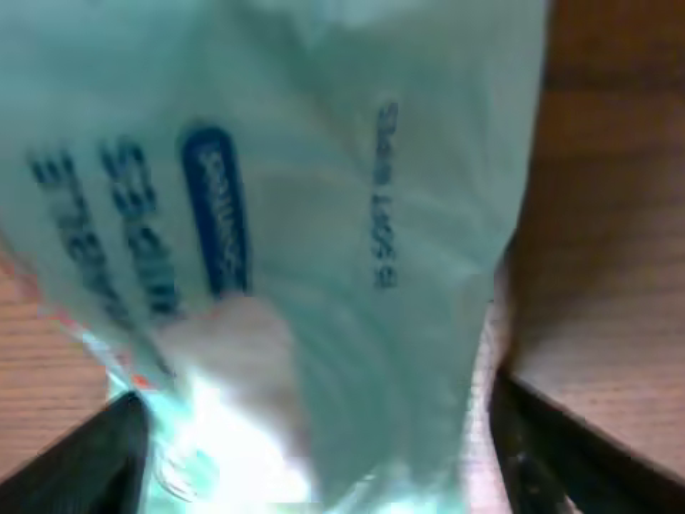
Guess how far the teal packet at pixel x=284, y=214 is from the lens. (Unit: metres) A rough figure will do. Approx. 0.07m.
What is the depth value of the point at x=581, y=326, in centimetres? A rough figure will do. Approx. 9cm.
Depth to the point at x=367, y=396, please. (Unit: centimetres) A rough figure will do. Approx. 8cm.
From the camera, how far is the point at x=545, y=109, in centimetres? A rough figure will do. Approx. 7cm.
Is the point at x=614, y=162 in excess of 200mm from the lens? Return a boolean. False
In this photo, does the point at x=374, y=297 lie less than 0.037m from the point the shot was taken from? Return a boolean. False
